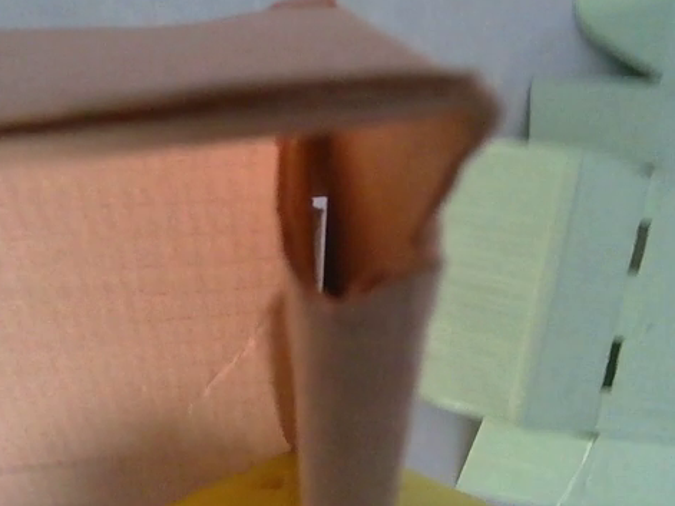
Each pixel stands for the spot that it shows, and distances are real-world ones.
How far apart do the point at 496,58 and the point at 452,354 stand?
0.377ft

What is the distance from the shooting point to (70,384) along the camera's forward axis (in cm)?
10.6

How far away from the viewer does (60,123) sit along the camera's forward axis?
9.1 centimetres

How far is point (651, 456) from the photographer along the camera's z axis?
23.7 cm

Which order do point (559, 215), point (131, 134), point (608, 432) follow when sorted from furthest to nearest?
point (608, 432) > point (559, 215) > point (131, 134)

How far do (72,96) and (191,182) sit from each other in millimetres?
23

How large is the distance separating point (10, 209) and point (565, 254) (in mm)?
168

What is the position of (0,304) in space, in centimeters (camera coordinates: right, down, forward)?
(-6.2, 0.9, 10.0)

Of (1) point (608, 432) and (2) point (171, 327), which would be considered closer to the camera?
(2) point (171, 327)

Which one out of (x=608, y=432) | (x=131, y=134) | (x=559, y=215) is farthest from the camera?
(x=608, y=432)

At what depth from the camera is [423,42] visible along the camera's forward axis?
21.2cm

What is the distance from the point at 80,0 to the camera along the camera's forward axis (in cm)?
17.6

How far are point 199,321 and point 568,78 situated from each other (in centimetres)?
19.1

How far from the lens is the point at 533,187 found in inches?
7.65

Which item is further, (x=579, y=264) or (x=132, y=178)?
(x=579, y=264)

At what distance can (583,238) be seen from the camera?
0.20 m

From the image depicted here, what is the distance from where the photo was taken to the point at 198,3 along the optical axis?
0.613 ft

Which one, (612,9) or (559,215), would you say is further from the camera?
(612,9)

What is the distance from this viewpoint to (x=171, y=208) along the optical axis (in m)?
0.10

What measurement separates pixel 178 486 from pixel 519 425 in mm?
125

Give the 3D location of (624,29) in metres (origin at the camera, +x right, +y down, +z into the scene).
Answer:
(0.113, -0.088, 0.227)

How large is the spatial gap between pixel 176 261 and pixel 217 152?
21 millimetres

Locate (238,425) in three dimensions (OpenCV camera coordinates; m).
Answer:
(-0.020, 0.035, 0.113)
